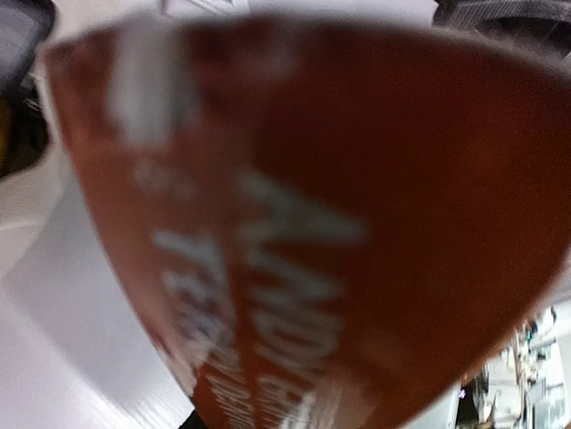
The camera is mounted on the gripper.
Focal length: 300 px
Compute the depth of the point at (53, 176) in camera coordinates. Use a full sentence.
The point at (53, 176) has a depth from the camera of 20.2 centimeters.
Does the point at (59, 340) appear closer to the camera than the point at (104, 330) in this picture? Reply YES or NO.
YES
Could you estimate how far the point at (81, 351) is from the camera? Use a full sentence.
From the lens, the point at (81, 351) is about 17.4 centimeters away.
